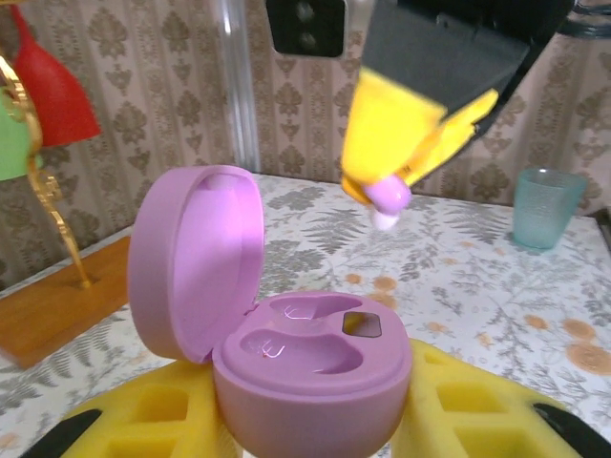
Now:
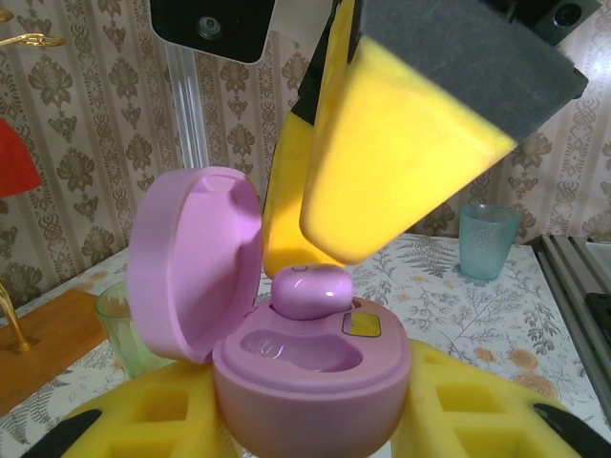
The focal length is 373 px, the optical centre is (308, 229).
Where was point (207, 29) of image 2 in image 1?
moved
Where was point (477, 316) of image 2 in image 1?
[529, 284]
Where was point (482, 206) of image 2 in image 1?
[542, 171]
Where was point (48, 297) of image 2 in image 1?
[105, 243]
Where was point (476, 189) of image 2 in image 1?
[536, 155]
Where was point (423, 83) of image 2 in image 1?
moved
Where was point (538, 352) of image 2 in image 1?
[596, 323]
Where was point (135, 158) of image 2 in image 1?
[184, 115]
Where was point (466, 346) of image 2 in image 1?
[516, 312]
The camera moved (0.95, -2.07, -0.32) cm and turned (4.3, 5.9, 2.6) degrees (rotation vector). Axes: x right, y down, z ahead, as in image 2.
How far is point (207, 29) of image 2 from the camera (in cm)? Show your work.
Same point in image 1: it moved, so can't triangulate
Depth by eye ≈ 13.3 cm
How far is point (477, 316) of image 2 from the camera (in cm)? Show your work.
Same point in image 1: (529, 284)
Lens distortion: small
Without the rotation = (529, 284) rotated by (-4.3, -5.9, -2.6) degrees = (485, 300)
Shift in y = 300 - 316 = -16 px
Pixels from centre = 300 - 229 = 71 px
Depth = (focal length × move down - pixels from centre × move ahead) / shift = (373 × (-2.07) - 71 × (-0.32)) / (-16) = (-772.11 - (-22.72)) / (-16) = -749.39 / (-16) = 46.8 cm
